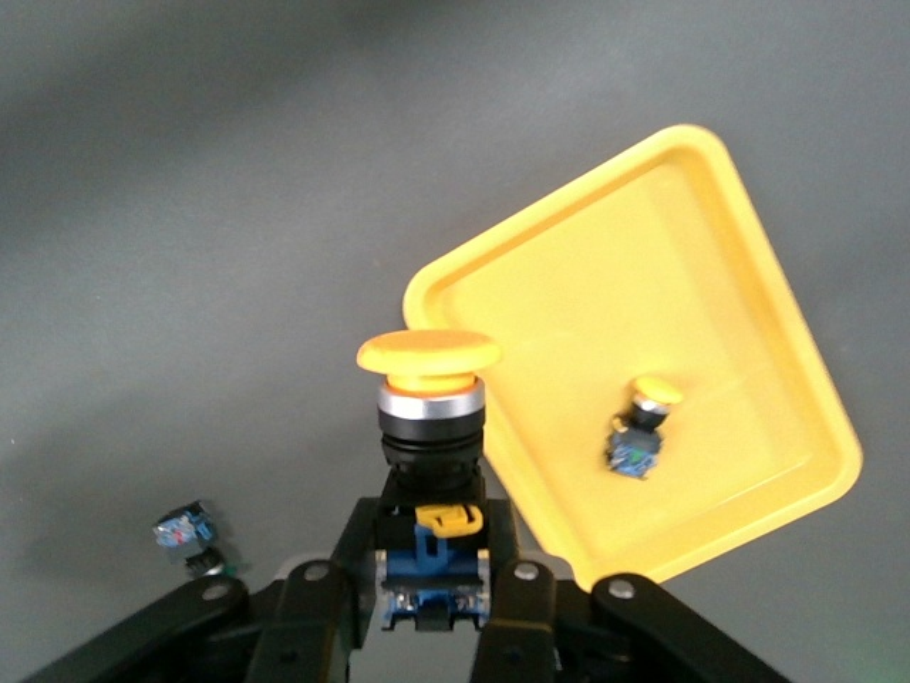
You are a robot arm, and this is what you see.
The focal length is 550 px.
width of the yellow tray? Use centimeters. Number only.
26.5
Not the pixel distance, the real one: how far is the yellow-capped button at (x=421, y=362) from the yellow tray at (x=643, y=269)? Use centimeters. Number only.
34.1
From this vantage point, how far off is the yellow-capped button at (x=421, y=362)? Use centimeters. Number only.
13.9
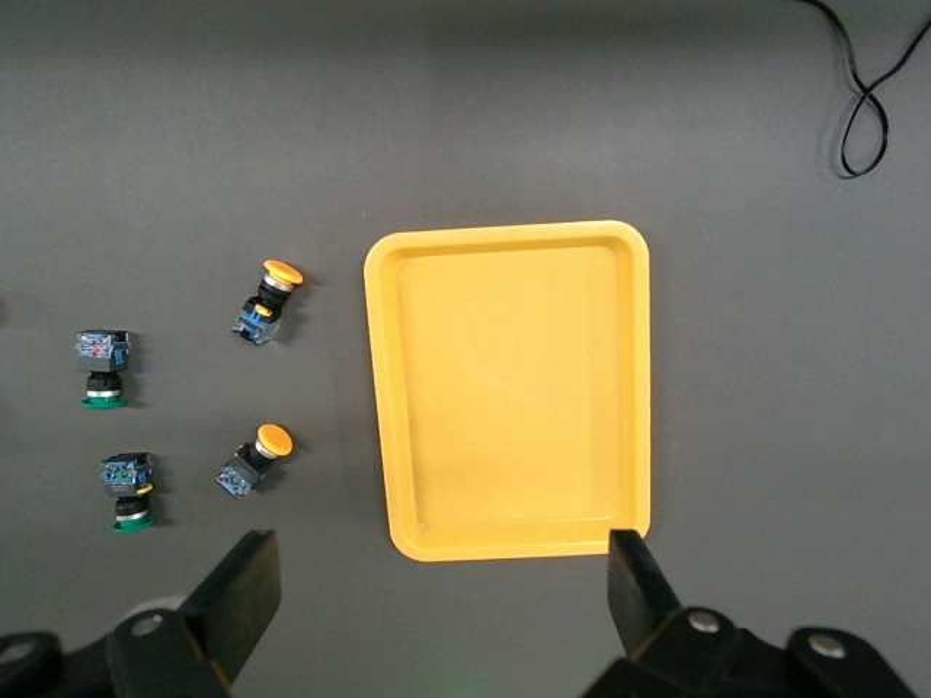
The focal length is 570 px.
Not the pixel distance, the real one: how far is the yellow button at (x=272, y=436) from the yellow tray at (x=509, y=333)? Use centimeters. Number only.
26.3
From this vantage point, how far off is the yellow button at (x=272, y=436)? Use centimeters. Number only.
57.3
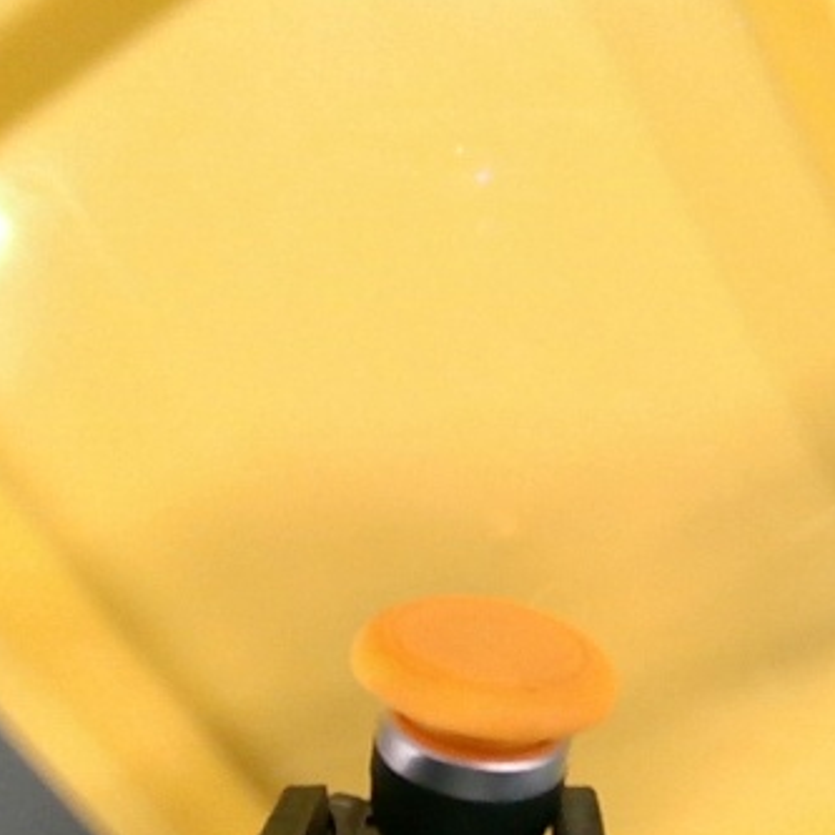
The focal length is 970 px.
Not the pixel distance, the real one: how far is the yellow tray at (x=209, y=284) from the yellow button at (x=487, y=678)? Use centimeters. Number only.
14.3
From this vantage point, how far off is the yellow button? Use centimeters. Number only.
13.5
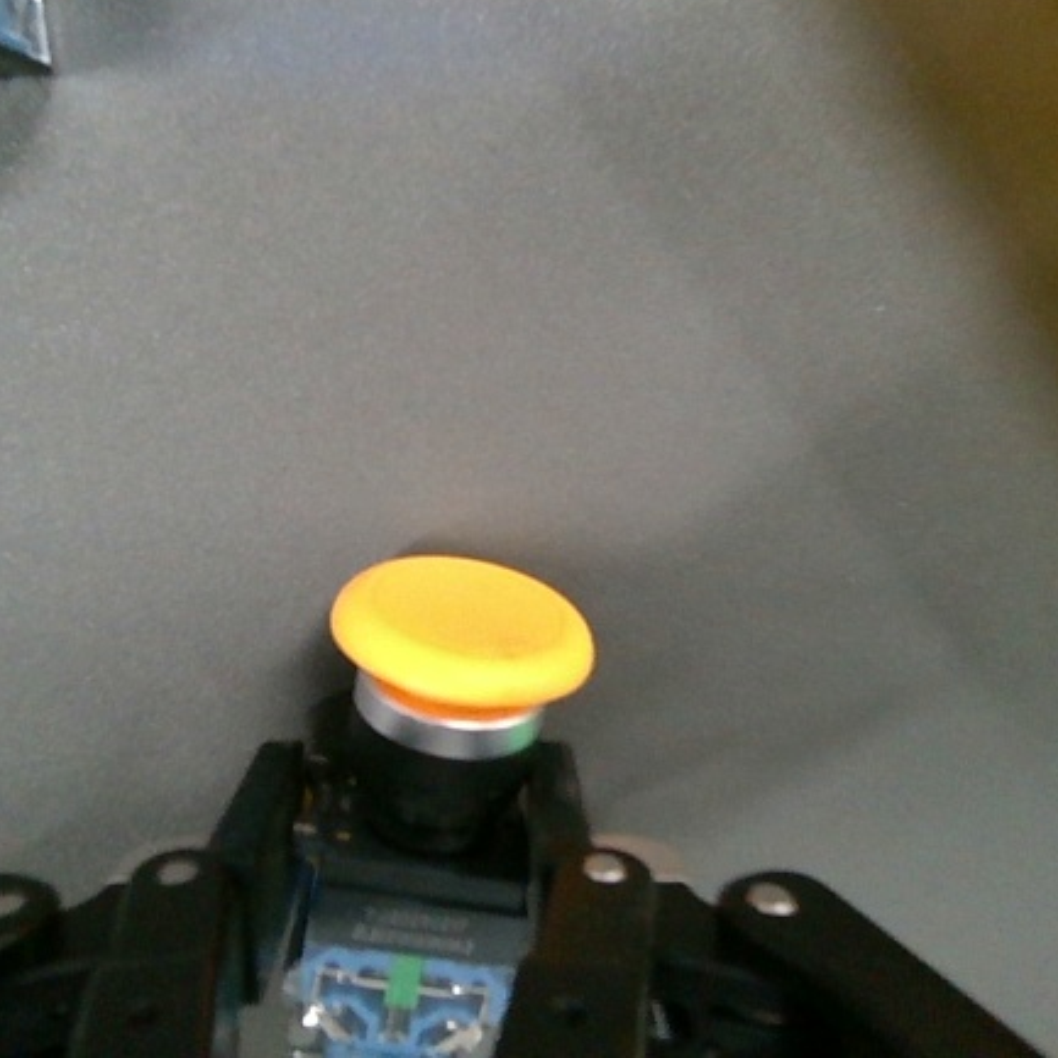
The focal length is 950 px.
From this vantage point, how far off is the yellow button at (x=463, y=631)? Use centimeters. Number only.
13.6
